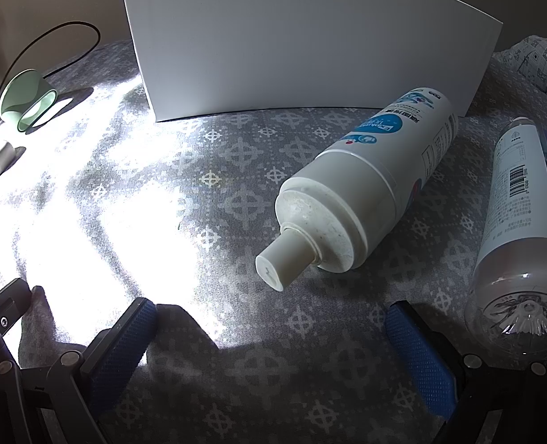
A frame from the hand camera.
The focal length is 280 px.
### Check: the surface at (x=173, y=310) nearer than 6 centimetres to camera? Return a boolean.
false

### What's the 3D distance the surface at (x=280, y=437) to the surface at (x=240, y=123)? Give it in centimeters.
18.3 centimetres

### How far is the surface at (x=235, y=100) from me, looking through this camera? Give it in centimeters.
17.9 centimetres

### How far would I have to move to get from the surface at (x=310, y=189) to the surface at (x=415, y=133) in a straight line? Give it in centimeters.
6.9 centimetres

